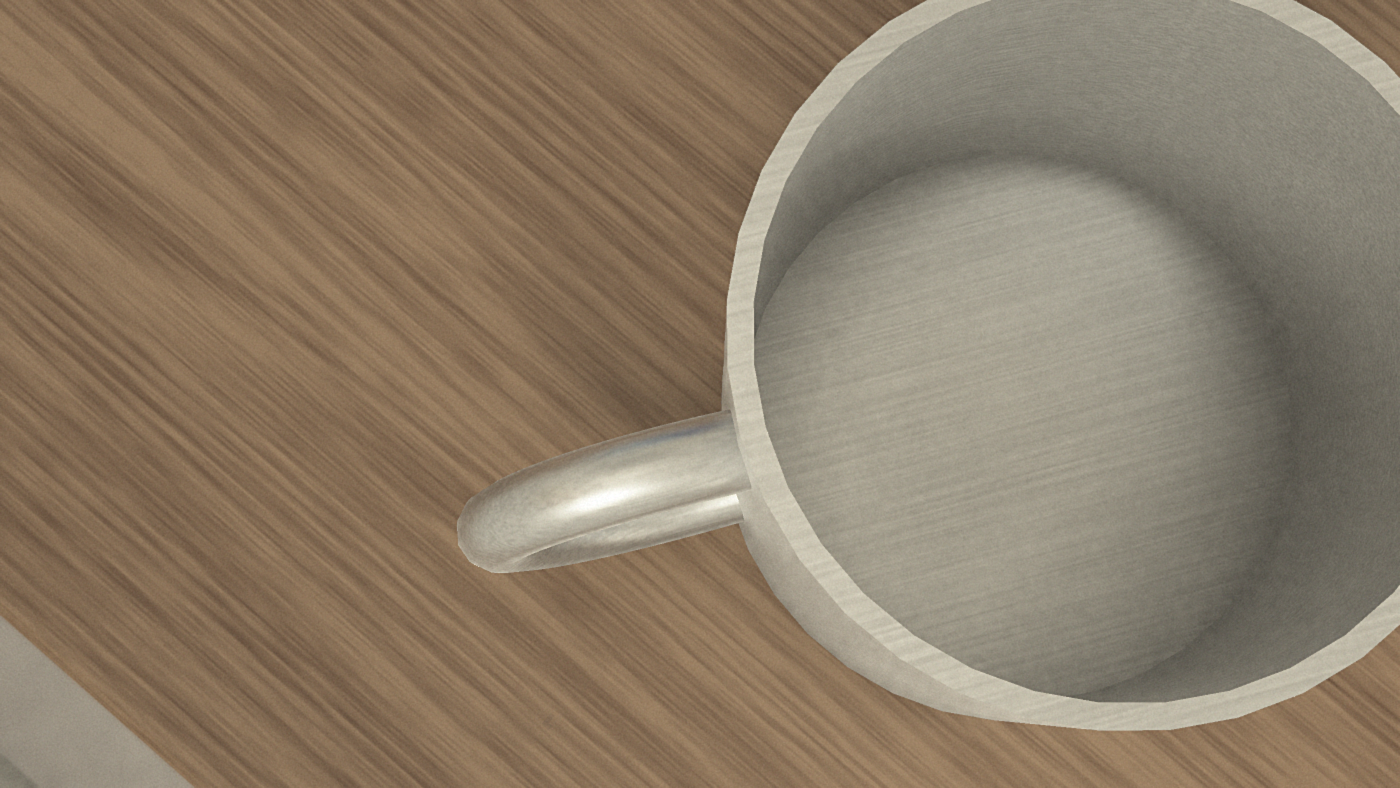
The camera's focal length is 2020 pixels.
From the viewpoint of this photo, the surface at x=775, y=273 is 287 millimeters away.
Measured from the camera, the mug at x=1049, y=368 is 304 millimeters away.
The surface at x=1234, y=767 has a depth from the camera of 299 millimeters.
